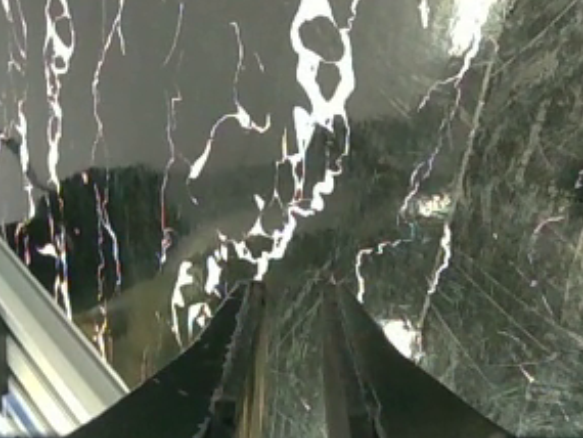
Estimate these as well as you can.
Find the depth of the point at (123, 256). (in mm) Reply in plain English.
Answer:
Measured from the camera, the point at (123, 256) is 322 millimetres away.
What's the z-distance of the point at (281, 301) from the camera? (in mm) Reply in plain English.
Answer:
The distance from the camera to the point at (281, 301) is 245 millimetres.
What is the depth value of the point at (573, 299)? (in mm) Reply in plain English.
Answer:
Along the camera's viewing axis, the point at (573, 299) is 164 millimetres out.
Quick check: how far is the point at (489, 62) from the point at (418, 324)? (in mm) Reply in plain English.
Answer:
Going straight from the point at (489, 62) to the point at (418, 324) covers 69 millimetres.
which one is more distant the point at (418, 324) or the point at (489, 62)
Reply in plain English.
Answer:
Measured from the camera, the farther of the point at (418, 324) and the point at (489, 62) is the point at (418, 324).
Determine the distance from the point at (281, 301) to the point at (266, 189). (in mm) Reply in plain English.
Answer:
The distance separating the point at (281, 301) and the point at (266, 189) is roughly 35 millimetres.
